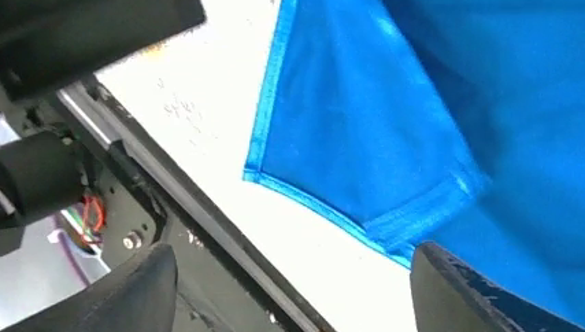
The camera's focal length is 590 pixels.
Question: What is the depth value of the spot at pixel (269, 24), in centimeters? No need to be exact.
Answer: 30

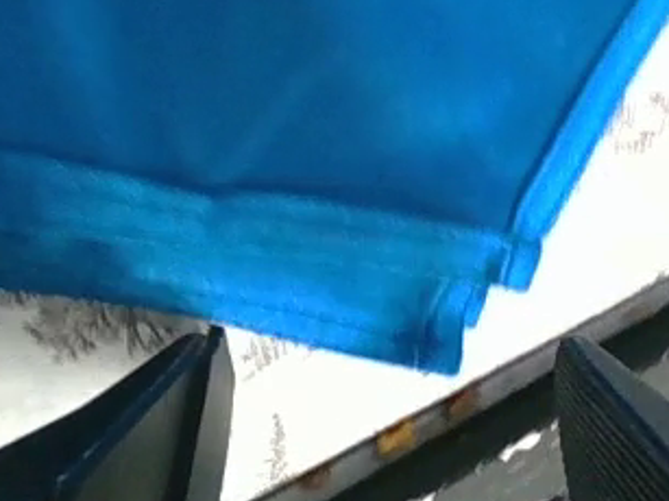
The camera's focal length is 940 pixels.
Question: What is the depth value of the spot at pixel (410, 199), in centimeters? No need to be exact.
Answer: 15

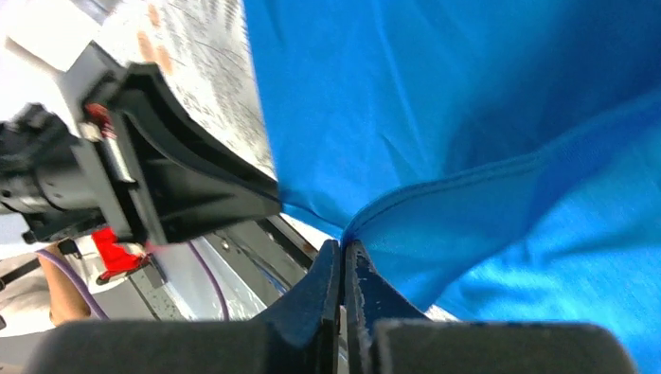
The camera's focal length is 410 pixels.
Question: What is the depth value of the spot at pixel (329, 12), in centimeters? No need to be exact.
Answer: 21

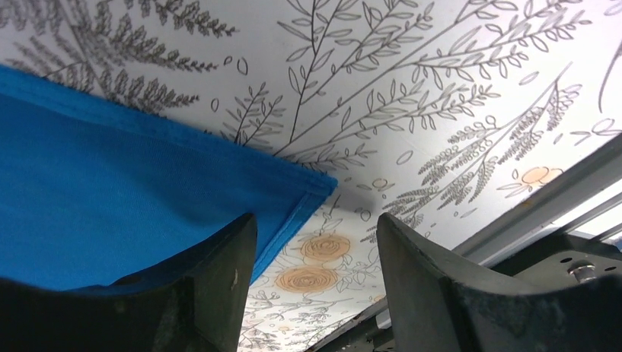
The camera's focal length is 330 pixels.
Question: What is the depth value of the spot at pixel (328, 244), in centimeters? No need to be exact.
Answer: 17

